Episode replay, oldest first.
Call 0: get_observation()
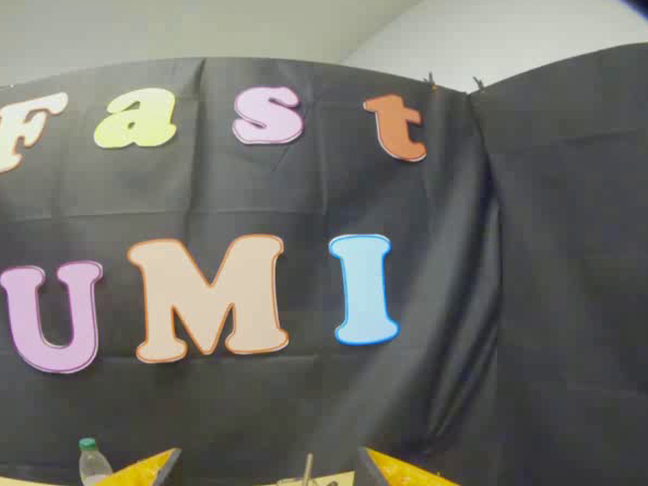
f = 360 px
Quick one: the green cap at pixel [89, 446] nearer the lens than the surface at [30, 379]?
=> Yes
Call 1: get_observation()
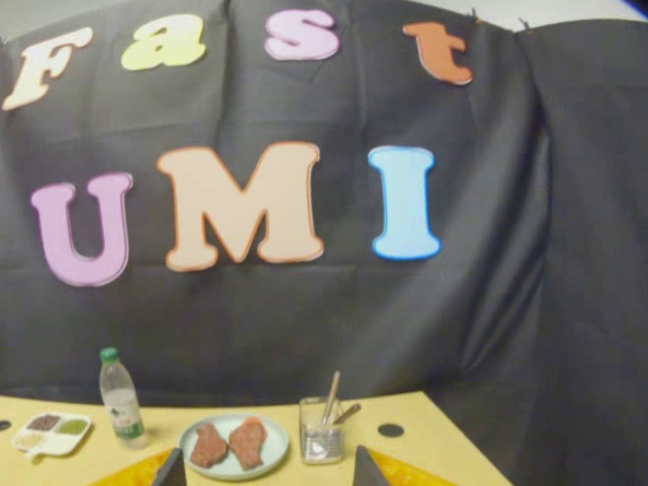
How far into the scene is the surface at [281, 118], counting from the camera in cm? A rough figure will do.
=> 77
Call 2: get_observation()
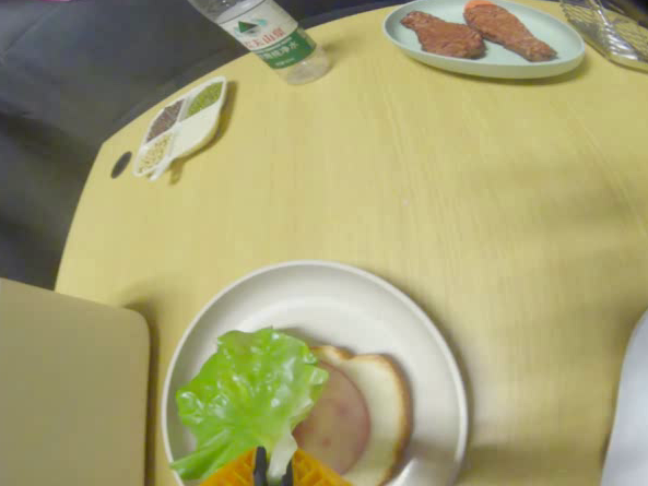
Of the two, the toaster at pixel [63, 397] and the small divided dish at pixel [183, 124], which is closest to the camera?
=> toaster
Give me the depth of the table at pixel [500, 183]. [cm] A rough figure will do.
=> 22
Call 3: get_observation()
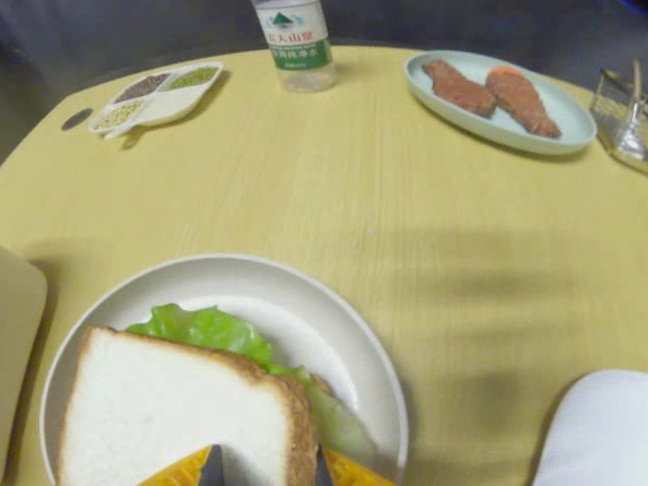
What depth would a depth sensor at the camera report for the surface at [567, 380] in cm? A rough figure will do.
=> 17
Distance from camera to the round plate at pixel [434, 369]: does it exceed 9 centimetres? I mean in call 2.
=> Yes
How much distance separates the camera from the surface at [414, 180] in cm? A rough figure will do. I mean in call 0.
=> 97
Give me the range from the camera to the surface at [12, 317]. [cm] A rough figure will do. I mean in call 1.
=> 67
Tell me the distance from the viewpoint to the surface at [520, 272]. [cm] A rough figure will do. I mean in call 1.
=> 82
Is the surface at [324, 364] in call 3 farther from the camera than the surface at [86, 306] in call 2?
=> No
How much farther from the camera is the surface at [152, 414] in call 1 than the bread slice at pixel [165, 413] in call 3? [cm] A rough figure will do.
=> 52
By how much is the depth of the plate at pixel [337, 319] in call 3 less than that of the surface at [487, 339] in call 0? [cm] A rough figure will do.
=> 71
